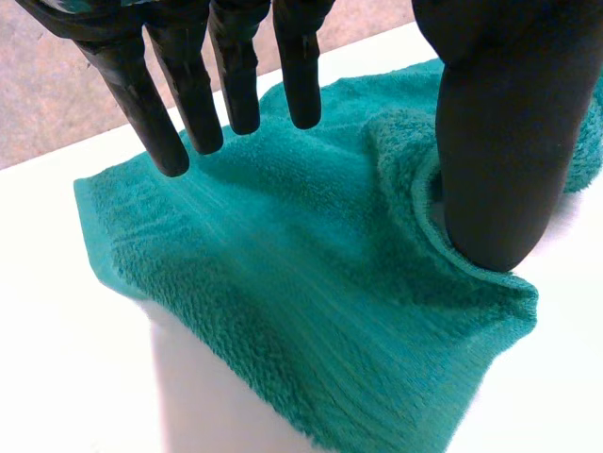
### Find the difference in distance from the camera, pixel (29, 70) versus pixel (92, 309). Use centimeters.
22.4 centimetres

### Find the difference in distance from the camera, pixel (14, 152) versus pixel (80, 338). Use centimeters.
27.5 centimetres

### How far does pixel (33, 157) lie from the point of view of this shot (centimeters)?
58.4 centimetres

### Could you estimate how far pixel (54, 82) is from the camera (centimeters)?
55.8 centimetres

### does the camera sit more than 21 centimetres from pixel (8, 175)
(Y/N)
Y

